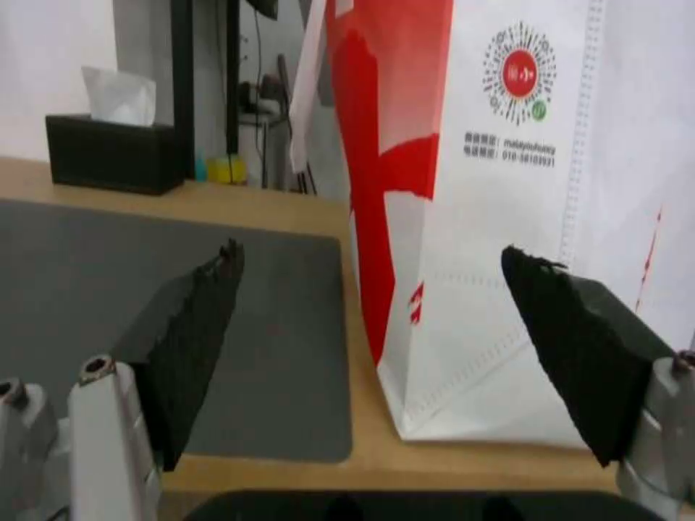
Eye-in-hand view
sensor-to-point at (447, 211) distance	23 centimeters
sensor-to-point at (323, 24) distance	30 centimeters
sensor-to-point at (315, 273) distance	47 centimeters
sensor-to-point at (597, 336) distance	9 centimeters
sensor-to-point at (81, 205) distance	59 centimeters
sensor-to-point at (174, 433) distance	9 centimeters
